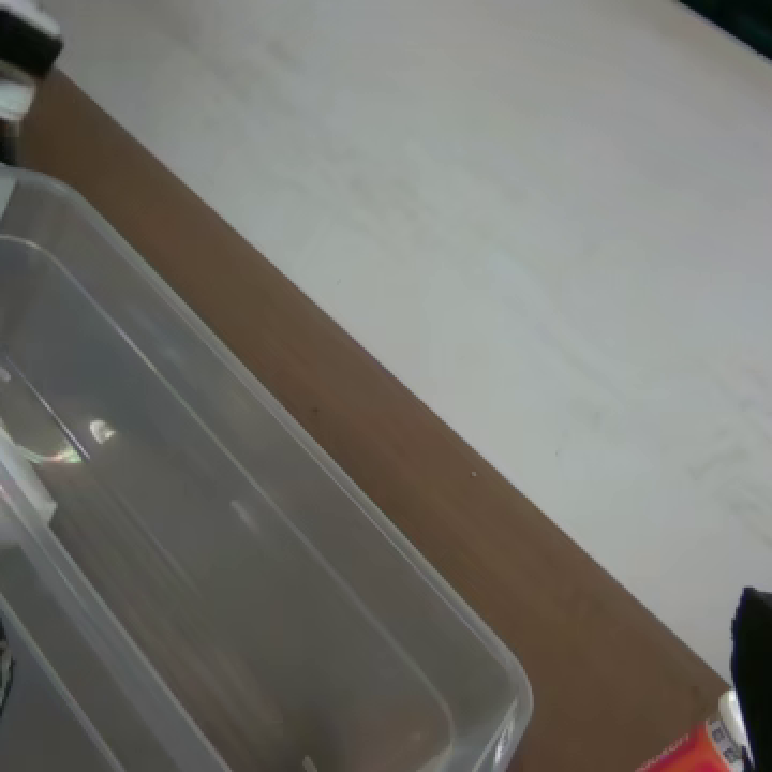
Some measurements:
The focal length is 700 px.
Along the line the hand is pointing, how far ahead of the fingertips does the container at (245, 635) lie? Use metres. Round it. 0.17 metres
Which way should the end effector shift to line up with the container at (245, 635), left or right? left
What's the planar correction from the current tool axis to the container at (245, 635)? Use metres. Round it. 0.05 metres to the left; 0.16 metres down
